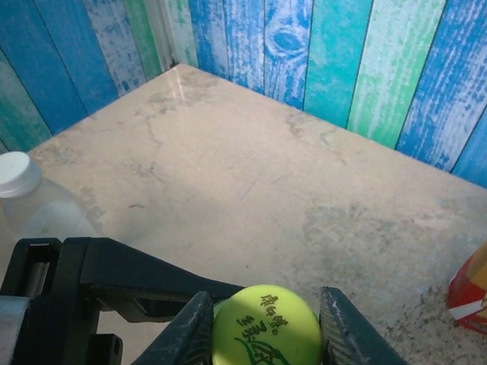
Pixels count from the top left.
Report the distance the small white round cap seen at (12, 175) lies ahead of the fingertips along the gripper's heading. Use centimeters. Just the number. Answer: 18.3
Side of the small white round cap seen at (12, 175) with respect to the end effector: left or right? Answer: left
